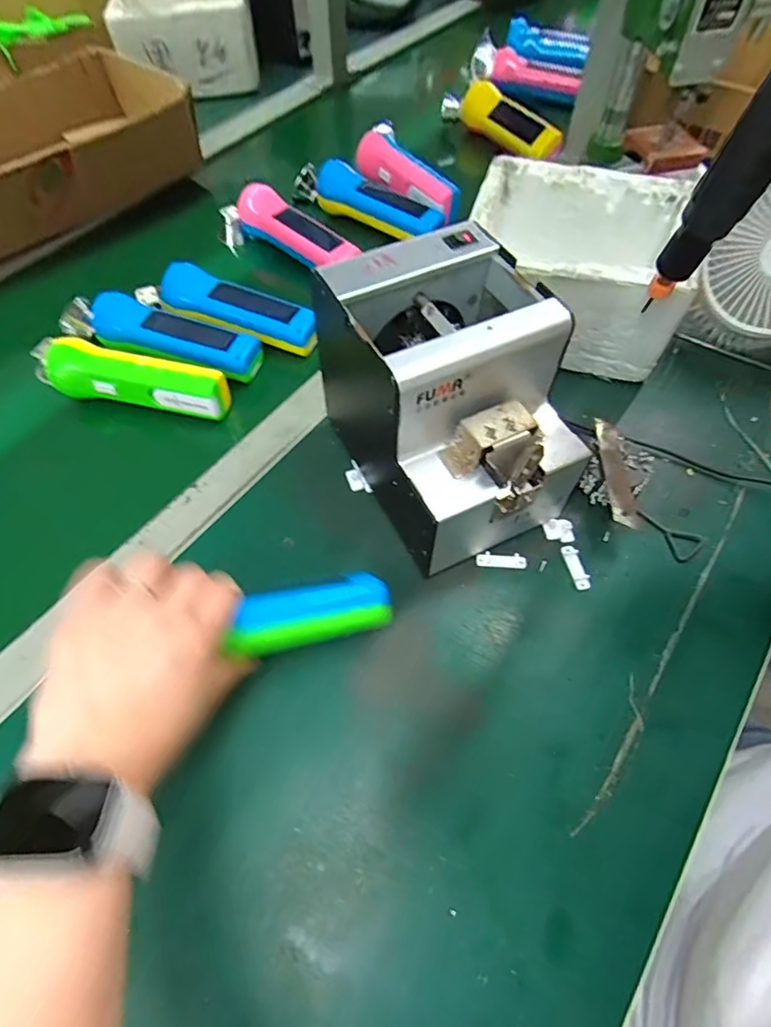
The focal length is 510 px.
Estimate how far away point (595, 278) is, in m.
0.439
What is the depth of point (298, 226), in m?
0.557
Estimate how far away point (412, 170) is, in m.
0.608
